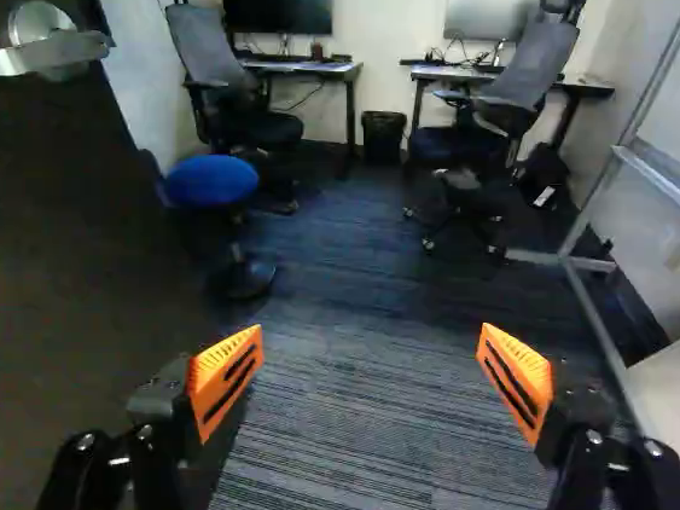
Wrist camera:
Depth comparison of the surface at x=192, y=300 and the monitor located at x=277, y=1: the farther is the monitor located at x=277, y=1.
Relative to the camera, the bin located at x=384, y=140 is deeper than the handle located at x=59, y=53 by 7.2 feet.
Between the surface at x=600, y=305 and the surface at x=598, y=98, the one that comes first in depth is the surface at x=600, y=305.
